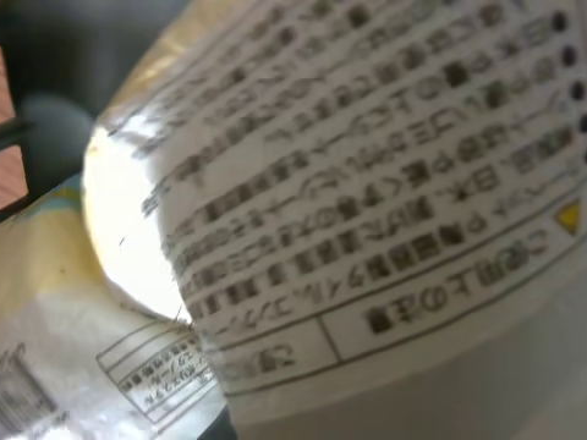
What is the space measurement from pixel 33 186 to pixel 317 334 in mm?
134

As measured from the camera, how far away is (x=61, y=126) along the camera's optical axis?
0.430ft

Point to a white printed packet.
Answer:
(394,183)

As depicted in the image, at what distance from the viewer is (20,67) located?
111 millimetres

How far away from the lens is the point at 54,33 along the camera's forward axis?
109 millimetres

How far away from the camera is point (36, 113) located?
12.4 centimetres

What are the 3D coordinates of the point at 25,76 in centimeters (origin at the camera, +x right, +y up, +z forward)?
(-7.7, 4.1, 11.4)

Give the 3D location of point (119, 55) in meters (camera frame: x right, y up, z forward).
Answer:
(-0.048, 0.046, 0.110)

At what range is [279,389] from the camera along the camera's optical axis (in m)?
0.06

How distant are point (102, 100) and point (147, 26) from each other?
3.2 centimetres

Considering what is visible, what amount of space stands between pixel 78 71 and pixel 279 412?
0.360 ft

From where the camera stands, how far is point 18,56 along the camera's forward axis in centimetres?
10.9

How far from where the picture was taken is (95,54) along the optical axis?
112mm

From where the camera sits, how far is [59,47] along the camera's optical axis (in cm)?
11.1
